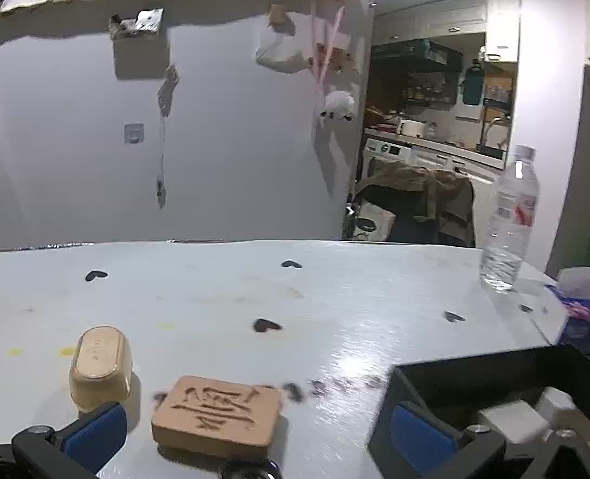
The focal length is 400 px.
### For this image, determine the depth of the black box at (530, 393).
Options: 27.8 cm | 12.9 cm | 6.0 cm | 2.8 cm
27.8 cm

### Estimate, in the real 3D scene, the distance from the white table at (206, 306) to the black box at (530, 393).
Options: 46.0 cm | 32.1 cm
32.1 cm

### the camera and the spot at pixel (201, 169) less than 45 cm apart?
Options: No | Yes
No

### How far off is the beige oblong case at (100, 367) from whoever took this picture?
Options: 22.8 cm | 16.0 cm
22.8 cm

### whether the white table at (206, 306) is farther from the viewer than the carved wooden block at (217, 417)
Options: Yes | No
Yes

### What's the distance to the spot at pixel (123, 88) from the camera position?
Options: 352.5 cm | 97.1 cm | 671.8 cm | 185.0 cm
97.1 cm

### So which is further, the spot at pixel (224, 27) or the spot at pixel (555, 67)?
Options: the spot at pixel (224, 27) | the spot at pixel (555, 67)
the spot at pixel (555, 67)

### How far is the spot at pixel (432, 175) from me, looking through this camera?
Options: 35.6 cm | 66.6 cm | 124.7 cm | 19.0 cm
124.7 cm

